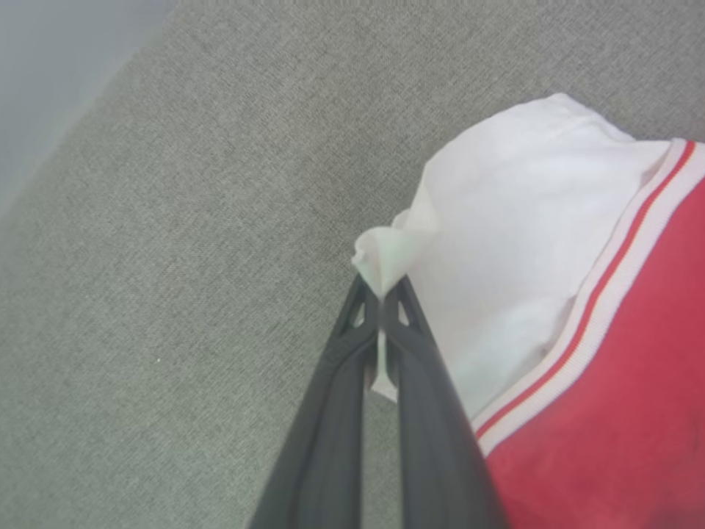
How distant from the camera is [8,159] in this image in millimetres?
200

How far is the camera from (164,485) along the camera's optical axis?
0.555 feet

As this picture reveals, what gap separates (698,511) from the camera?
0.13 m

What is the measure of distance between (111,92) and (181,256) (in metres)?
0.09

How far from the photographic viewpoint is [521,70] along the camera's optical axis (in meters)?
0.14

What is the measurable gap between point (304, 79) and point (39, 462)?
8.64 inches

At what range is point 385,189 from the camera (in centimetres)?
15.1

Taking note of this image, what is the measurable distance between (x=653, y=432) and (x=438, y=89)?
16.9 cm

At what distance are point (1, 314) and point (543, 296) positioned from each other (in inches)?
10.04

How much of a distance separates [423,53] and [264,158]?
0.273 feet

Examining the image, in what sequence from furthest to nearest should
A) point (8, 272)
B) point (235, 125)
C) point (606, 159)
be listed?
1. point (8, 272)
2. point (235, 125)
3. point (606, 159)

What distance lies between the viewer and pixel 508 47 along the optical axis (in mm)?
142

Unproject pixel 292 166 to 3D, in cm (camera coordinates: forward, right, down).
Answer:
(16.0, -2.5, -4.3)

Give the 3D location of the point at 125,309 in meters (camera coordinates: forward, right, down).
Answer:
(0.174, -0.102, 0.020)

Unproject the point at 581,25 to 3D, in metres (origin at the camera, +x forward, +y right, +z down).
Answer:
(0.137, 0.098, -0.103)

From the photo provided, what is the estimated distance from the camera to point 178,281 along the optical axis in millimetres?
169

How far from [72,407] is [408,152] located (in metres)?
0.19

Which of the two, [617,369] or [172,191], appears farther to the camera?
[172,191]

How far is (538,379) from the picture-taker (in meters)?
0.13

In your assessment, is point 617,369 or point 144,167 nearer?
point 617,369

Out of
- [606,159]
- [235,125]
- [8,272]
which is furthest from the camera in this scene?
[8,272]

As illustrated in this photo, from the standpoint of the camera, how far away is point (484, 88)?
0.472 ft
